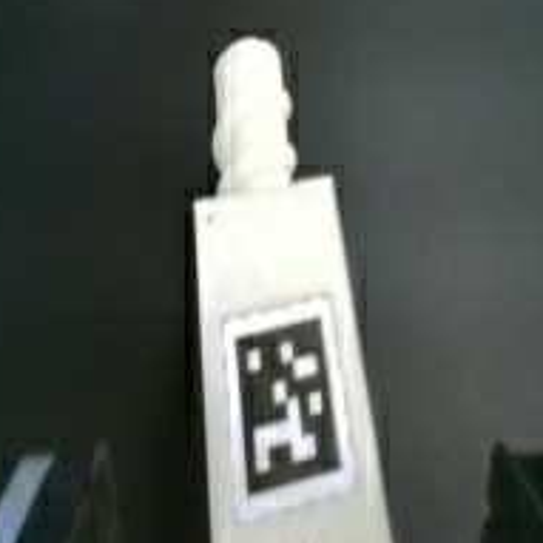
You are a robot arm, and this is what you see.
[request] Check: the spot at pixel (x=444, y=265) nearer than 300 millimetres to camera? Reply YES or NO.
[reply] YES
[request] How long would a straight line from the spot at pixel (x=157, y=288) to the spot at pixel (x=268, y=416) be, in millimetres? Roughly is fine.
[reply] roughly 62 millimetres
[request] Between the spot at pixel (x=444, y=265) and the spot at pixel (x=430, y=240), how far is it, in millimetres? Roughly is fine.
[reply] roughly 7 millimetres
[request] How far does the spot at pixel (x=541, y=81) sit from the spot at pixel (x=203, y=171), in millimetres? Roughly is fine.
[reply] roughly 131 millimetres
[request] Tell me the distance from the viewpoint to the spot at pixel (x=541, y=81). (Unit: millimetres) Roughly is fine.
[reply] roughly 171 millimetres
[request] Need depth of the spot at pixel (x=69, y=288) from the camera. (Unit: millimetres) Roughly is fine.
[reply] roughly 142 millimetres
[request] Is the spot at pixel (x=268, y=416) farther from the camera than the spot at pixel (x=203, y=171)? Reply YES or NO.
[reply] NO
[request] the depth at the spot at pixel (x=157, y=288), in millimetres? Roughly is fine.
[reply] roughly 143 millimetres
